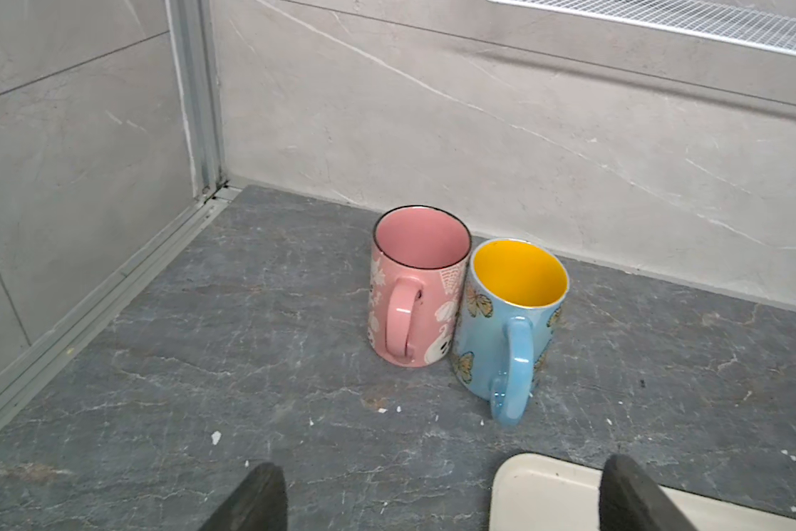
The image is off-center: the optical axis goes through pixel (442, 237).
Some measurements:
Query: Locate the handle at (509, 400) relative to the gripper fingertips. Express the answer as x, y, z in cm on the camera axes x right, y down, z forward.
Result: (4.8, 7.3, 25.9)
